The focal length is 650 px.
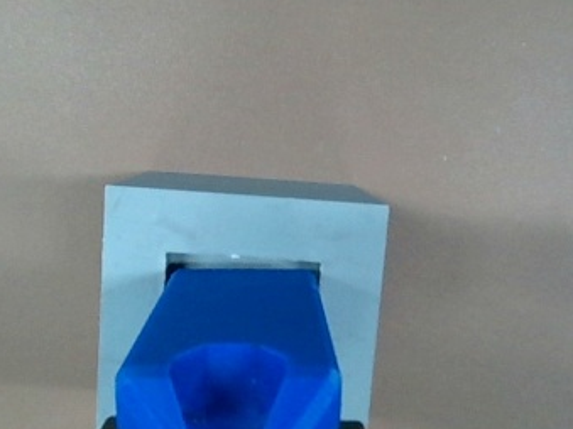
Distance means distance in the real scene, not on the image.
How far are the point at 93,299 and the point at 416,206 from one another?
148mm

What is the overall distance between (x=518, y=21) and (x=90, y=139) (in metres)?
0.191

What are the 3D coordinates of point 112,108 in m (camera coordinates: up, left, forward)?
(0.045, 0.074, 0.277)

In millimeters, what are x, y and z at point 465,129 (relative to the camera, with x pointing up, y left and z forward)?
(37, -79, 286)

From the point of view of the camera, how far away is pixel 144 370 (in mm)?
133

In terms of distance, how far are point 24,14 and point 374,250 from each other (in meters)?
0.178

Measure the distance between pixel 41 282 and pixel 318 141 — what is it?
0.447ft

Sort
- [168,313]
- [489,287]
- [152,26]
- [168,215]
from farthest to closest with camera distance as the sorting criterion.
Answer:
[489,287] → [152,26] → [168,215] → [168,313]

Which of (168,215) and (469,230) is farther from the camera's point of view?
(469,230)

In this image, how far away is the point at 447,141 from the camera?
286 mm

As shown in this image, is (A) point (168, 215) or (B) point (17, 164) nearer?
(A) point (168, 215)

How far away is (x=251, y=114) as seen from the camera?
280 mm

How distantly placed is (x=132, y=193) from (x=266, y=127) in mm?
92

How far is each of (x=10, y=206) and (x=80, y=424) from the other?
0.103m

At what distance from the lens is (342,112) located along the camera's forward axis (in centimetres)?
28.2

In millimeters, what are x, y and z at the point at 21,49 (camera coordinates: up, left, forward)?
(69, 112, 272)

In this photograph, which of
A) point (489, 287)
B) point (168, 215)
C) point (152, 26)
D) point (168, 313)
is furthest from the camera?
point (489, 287)

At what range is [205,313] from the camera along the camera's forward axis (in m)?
0.167

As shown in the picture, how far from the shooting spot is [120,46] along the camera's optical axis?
0.900 feet

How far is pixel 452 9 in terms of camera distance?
279 mm

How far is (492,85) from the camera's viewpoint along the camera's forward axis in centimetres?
28.4

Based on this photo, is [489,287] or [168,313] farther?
[489,287]

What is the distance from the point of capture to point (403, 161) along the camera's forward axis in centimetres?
28.6
